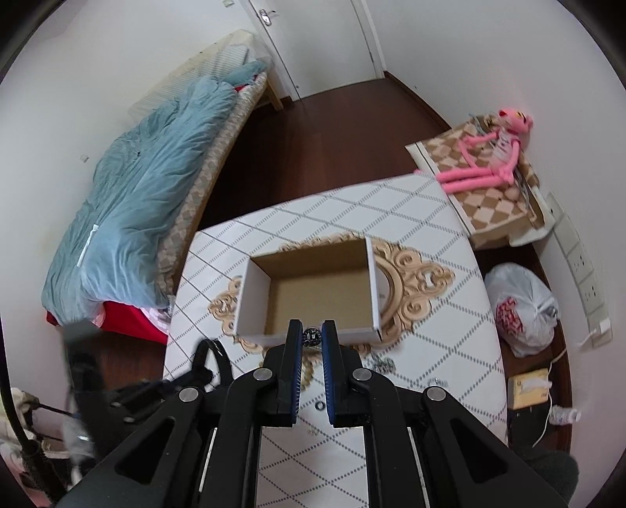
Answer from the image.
1. Is point x=236, y=167 at less than 1000 mm from the camera? Reply YES or NO.
NO
2. Estimate the distance between the camera and point x=411, y=187.
Depth: 407 mm.
3. distance point x=236, y=167 and point x=178, y=127
Roughly 725 mm.
